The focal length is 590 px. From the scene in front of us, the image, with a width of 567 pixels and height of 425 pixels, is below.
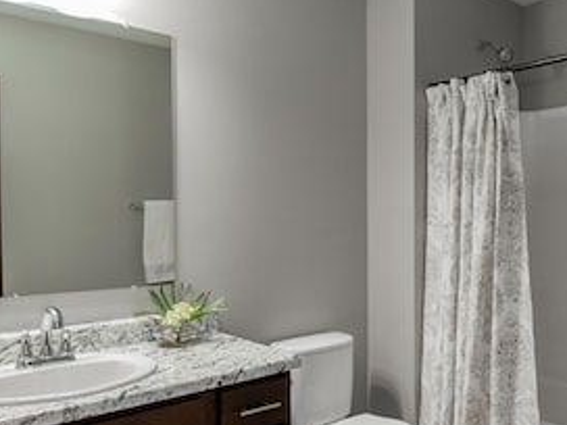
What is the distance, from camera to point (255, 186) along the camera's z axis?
2.57m

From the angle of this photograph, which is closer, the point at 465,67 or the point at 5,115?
the point at 5,115

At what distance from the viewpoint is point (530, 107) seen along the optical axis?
310 cm

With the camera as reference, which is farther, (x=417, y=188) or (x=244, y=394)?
(x=417, y=188)

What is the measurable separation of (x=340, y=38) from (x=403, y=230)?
0.97 meters

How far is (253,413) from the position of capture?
1.89 m

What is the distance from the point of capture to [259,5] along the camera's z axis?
2.59 meters

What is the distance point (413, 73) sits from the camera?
2694mm

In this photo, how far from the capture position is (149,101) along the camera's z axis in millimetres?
2332

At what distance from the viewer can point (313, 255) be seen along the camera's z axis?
272 centimetres

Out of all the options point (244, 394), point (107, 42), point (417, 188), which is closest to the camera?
point (244, 394)

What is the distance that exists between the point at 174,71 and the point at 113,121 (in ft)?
1.00

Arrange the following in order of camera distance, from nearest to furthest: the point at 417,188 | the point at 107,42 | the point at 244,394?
the point at 244,394
the point at 107,42
the point at 417,188

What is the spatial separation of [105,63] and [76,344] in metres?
0.99

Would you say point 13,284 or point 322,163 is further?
point 322,163

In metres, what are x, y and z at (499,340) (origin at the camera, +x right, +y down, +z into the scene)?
(0.94, 0.55, 2.39)

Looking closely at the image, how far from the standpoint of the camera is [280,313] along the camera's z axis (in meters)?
2.60

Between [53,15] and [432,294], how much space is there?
1.84 meters

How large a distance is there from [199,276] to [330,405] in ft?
2.58

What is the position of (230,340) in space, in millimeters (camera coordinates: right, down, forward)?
(-180, 481, 2233)

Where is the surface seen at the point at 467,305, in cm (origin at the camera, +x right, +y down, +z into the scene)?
(82, 41, 245)

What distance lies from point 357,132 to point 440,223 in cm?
64

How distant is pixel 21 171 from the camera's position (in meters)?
2.12
